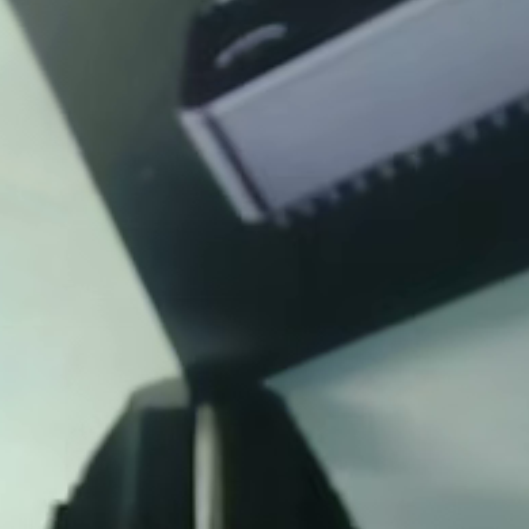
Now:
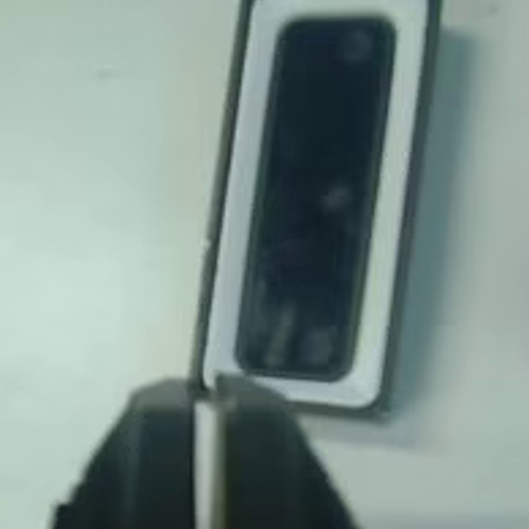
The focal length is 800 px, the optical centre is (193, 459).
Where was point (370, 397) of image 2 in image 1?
out of view
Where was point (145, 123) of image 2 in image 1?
out of view
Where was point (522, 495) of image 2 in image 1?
out of view
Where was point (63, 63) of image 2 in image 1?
out of view
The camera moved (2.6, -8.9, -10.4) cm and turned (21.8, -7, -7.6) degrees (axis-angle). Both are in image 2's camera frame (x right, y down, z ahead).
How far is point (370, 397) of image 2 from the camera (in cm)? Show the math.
Same point in image 1: out of view, so can't triangulate
Depth by eye ≈ 18.3 cm
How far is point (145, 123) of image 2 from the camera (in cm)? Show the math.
Same point in image 1: out of view, so can't triangulate
Depth by eye ≈ 22.4 cm
